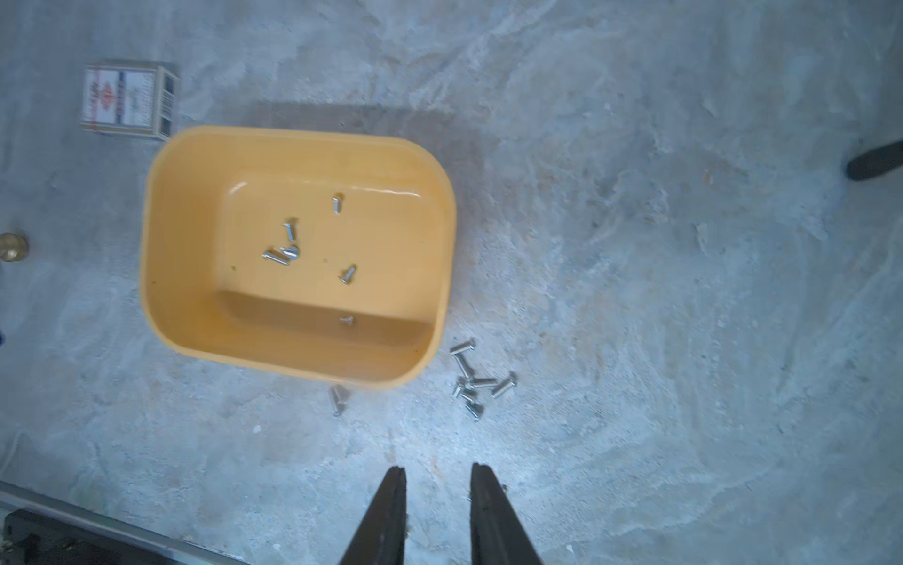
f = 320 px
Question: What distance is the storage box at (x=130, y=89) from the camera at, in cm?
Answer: 31.4

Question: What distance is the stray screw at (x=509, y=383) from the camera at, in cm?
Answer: 27.3

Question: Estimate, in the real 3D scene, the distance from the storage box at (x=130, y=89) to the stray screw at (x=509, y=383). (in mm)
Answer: 452

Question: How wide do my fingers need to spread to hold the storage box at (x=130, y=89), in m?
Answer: 0.089

